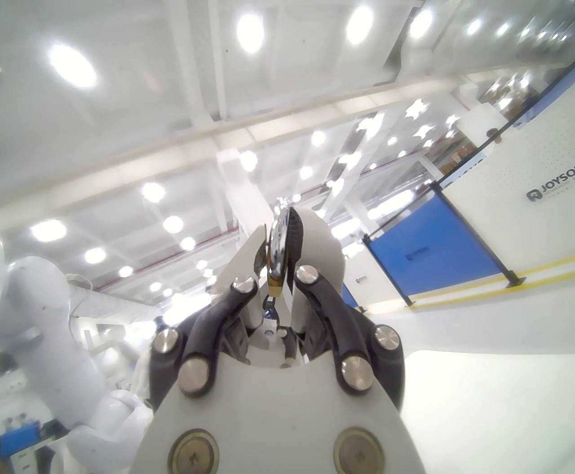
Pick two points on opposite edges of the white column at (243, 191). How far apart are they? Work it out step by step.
True span ≈ 47.8 cm
Opposite edges: (227, 199), (255, 186)
Span in the image = √((255 - 227)² + (199 - 186)²) = 31 px
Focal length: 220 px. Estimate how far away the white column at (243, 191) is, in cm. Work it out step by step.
Distance = focal length × true span / span in the image = 220 × 47.8 / 31 = 339.2 cm
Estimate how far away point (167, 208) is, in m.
4.419
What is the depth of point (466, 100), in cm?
565.9
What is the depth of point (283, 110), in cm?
386.3
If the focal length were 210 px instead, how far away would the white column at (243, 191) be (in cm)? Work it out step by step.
Distance = focal length × true span / span in the image = 210 × 47.8 / 31 = 323.8 cm
